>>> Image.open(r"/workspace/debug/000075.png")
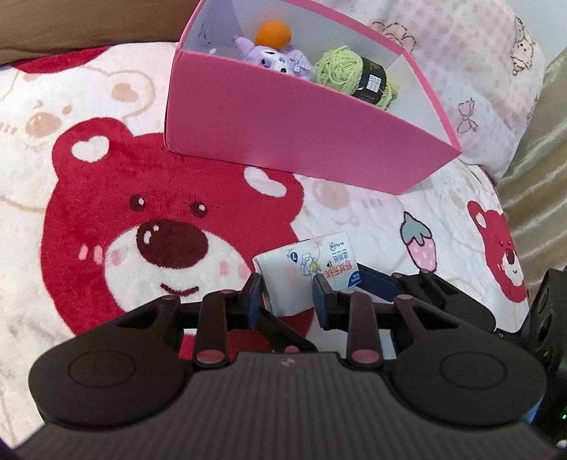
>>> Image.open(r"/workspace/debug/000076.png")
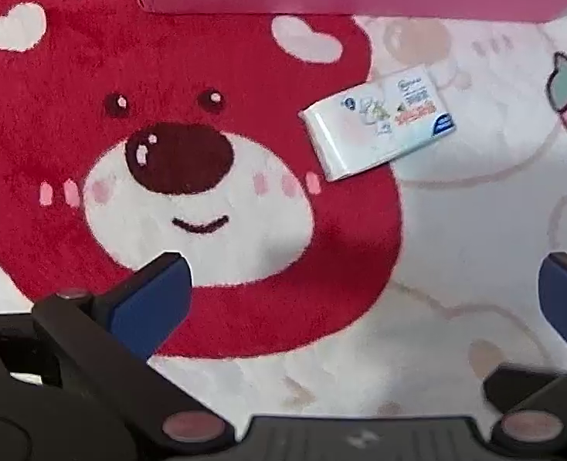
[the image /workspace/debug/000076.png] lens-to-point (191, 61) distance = 29.9cm
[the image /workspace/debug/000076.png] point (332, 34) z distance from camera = 32.6cm
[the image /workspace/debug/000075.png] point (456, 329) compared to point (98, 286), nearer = point (456, 329)
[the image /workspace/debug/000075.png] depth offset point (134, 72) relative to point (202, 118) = 5.0cm
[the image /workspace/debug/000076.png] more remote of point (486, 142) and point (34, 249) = point (486, 142)
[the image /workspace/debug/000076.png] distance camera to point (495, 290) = 31.0cm
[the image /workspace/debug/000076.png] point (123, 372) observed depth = 8.0cm
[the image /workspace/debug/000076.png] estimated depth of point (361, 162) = 29.6cm
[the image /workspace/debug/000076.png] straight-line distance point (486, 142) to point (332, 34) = 11.5cm
